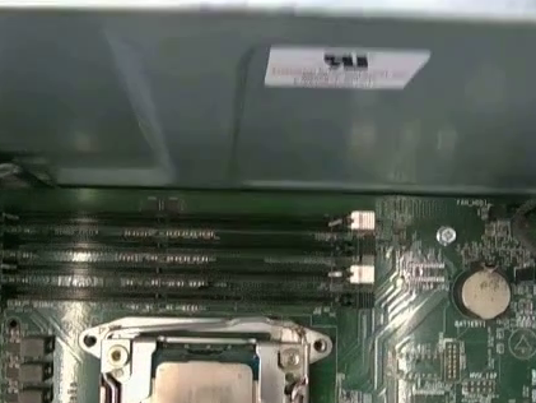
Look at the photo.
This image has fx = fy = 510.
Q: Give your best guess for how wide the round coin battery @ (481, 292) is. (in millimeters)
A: I'd put it at 21 millimeters.
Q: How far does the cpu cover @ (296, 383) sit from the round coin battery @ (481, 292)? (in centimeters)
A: 8.3 centimeters
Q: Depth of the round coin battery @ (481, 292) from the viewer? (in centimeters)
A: The depth is 20.2 centimeters.
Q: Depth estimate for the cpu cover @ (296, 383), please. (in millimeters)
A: Its depth is about 201 millimeters.
